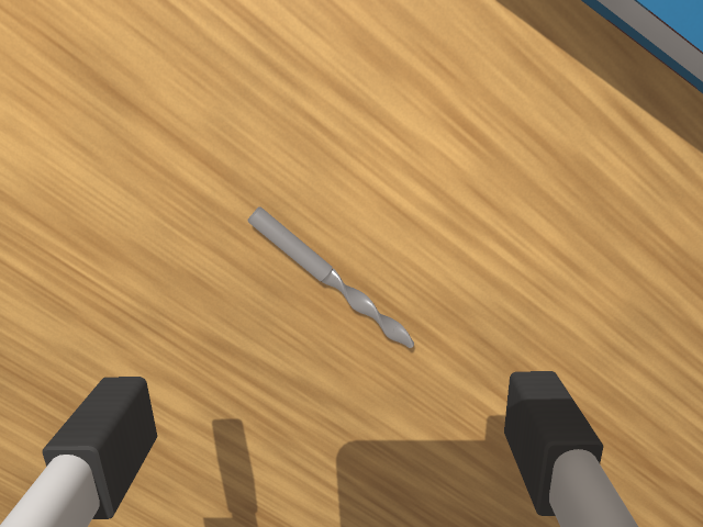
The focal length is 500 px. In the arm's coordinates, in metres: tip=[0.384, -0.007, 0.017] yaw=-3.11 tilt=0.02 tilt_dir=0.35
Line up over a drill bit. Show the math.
Drill bit: at (325, 272)
Going straight down, the gripper lands at: (339, 303)
Gap right in the image ≈ -0.004 m
Gap up in the image ≈ 0.013 m
Image right, in the arm's axes = (cos(yaw), sin(yaw)) = (cos(-3.11), sin(-3.11)) = (-1.000, -0.032)
Image up, in the arm's axes = (-sin(yaw), cos(yaw)) = (0.032, -1.000)
Move = gap right × image right + gap up × image up = -0.004 × (-1.000, -0.032) + 0.013 × (0.032, -1.000) = (0.004, -0.013) m
Goal = tip + move = (0.384, -0.007) + (0.004, -0.013) = (0.388, -0.020) m
Distance to move = √(0.004² + (-0.013)²) = 0.014 m
Already lined up (within 0.02 m)? 0.014 < 0.02, so yes
